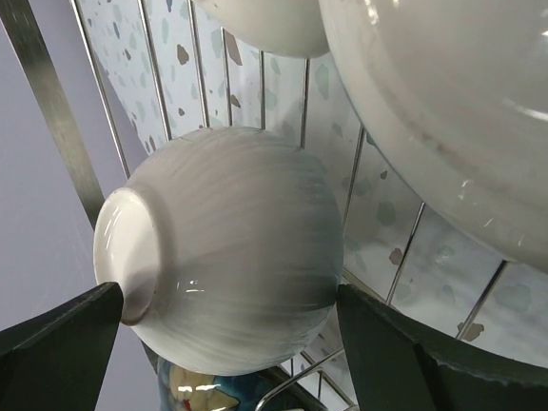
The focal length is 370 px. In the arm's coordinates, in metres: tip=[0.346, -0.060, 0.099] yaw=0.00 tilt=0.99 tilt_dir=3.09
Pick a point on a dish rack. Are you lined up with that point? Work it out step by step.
Dish rack: at (20, 28)
Spot straight below the gripper: (229, 289)
Offset right in the image ~ -0.126 m
Offset up in the image ~ 0.068 m
Image right, in the arm's axes = (cos(yaw), sin(yaw)) = (cos(0.00), sin(0.00)) = (1.000, 0.000)
Image up, in the arm's axes = (-sin(yaw), cos(yaw)) = (0.000, 1.000)
Move = offset right * image right + offset up * image up = -0.126 * (1.000, 0.000) + 0.068 * (0.000, 1.000) = (-0.126, 0.068) m
Target = tip + move = (0.346, -0.060) + (-0.126, 0.068) = (0.220, 0.008) m
Length of the move = sqrt((-0.126)**2 + 0.068**2) = 0.143 m
Lined up (within 0.02 m)? 0.143 >= 0.02, so no
